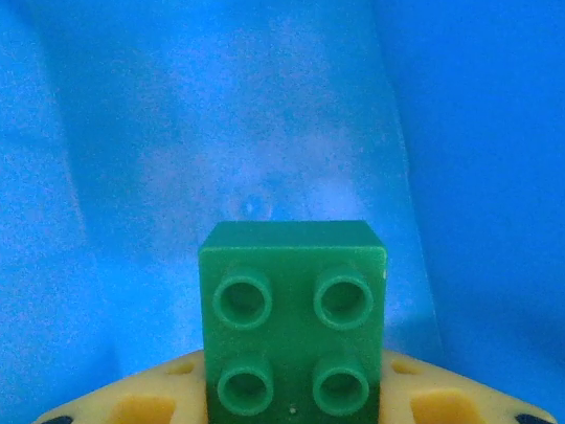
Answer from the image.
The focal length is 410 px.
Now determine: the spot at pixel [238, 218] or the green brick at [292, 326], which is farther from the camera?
the spot at pixel [238, 218]
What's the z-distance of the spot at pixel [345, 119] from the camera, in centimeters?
15.9 cm
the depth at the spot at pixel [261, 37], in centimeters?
15.7 cm
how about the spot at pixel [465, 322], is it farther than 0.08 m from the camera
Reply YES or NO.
YES
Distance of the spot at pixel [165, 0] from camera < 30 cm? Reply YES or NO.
YES
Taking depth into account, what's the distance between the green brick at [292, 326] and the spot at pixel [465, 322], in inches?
3.9 in
